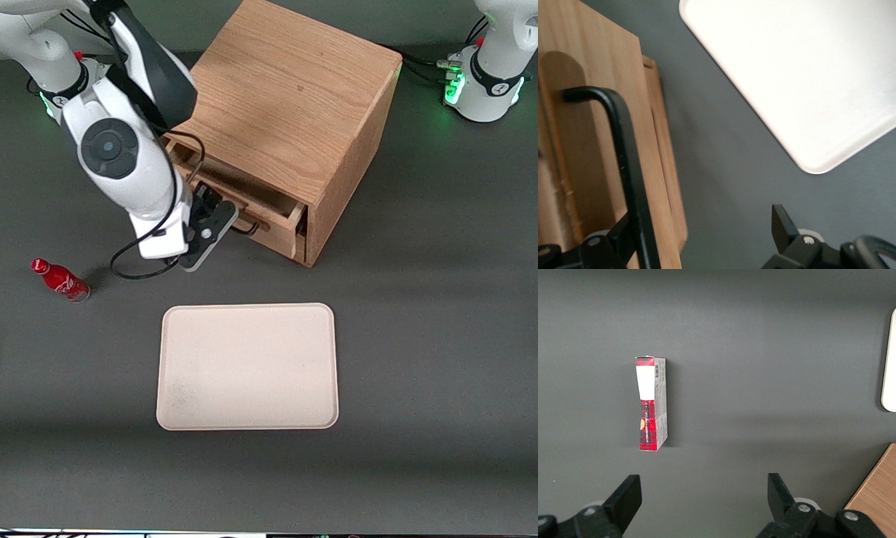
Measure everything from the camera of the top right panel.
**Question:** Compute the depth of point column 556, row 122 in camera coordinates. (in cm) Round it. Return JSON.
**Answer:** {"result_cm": 12}

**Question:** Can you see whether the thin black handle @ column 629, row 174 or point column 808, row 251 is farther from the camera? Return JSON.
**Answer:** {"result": "thin black handle @ column 629, row 174"}

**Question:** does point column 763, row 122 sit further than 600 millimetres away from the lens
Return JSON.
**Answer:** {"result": false}

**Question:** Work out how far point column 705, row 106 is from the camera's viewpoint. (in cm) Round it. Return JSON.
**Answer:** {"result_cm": 39}

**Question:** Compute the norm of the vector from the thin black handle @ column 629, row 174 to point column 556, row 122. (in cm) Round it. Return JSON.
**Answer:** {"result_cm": 5}

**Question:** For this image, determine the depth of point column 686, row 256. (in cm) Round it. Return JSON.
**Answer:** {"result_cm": 44}

